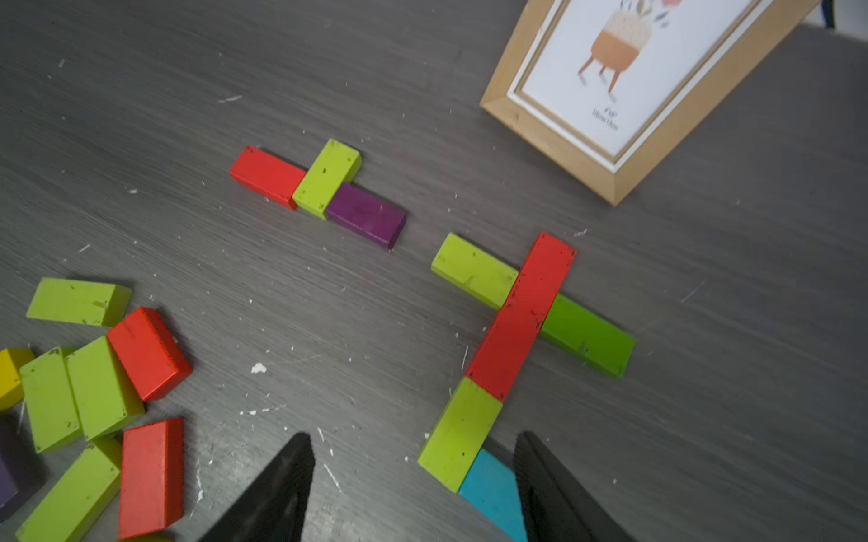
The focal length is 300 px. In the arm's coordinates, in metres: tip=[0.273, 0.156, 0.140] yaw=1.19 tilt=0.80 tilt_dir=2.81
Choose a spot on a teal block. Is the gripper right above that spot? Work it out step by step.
Teal block: at (490, 497)
Where the gripper would land: (427, 414)
Offset right in the image: about 0.040 m
Offset up in the image: about -0.043 m
Image right, in the arm's axes = (cos(yaw), sin(yaw)) = (cos(1.19), sin(1.19)) = (0.372, 0.928)
Image up, in the arm's axes = (-sin(yaw), cos(yaw)) = (-0.928, 0.372)
Move = offset right * image right + offset up * image up = 0.040 * (0.372, 0.928) + (-0.043) * (-0.928, 0.372) = (0.055, 0.021) m
Goal = tip + move = (0.273, 0.156) + (0.055, 0.021) = (0.328, 0.177) m
Distance to move = sqrt(0.055^2 + 0.021^2) = 0.059 m
Lined up (within 0.02 m)? 0.059 >= 0.02, so no
